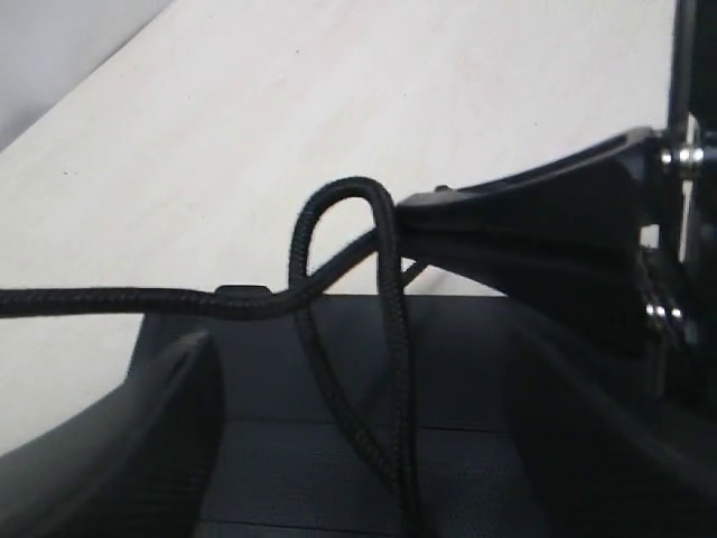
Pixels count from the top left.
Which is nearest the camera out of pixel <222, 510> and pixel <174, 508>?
pixel <174, 508>
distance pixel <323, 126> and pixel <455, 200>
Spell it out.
twenty-seven centimetres
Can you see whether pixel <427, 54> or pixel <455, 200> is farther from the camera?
pixel <427, 54>
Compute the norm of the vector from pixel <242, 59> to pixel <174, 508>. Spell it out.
forty-four centimetres
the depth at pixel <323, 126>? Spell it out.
forty-two centimetres
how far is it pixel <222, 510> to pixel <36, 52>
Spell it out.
forty-two centimetres
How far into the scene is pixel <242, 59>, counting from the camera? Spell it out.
forty-eight centimetres
